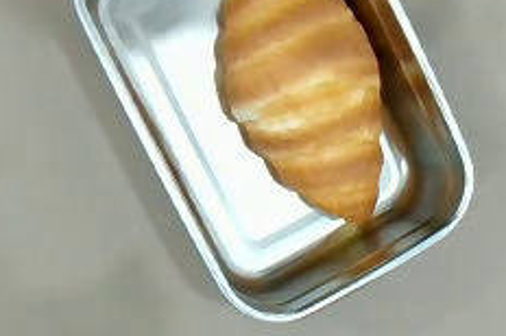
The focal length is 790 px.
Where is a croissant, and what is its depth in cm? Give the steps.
Location: (299, 70)
Endpoints: (219, 69), (378, 69)
Size in the image = 378 - 219 = 159 px
True size ~ 7.1 cm
Distance = focal length * true size / size in the image = 790 * 7.1 / 159 = 35.3 cm
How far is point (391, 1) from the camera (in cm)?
32.7
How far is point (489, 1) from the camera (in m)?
0.394
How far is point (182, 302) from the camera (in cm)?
38.1
